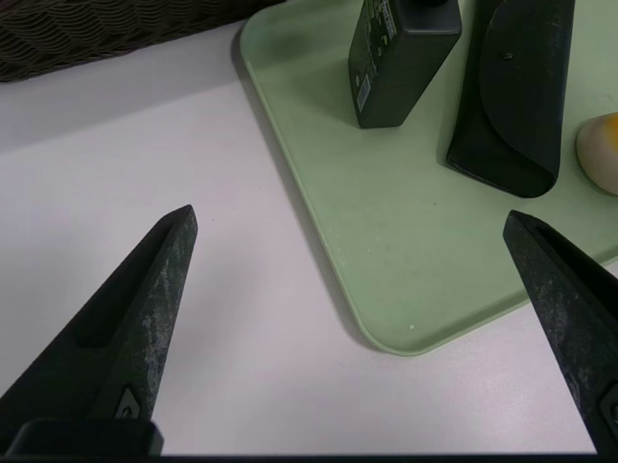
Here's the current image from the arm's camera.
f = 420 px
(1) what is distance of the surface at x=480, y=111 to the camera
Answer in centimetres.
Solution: 28.4 cm
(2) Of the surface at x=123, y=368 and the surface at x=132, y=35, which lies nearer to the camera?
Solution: The surface at x=123, y=368
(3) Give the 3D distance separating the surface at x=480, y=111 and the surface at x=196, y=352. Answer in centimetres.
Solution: 24.7 cm
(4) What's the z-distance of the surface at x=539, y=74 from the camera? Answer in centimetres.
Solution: 28.2 cm
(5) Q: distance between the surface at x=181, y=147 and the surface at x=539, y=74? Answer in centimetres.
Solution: 25.2 cm
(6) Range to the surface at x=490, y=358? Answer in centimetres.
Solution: 27.1 cm
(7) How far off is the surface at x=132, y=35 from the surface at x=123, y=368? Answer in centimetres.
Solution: 27.5 cm
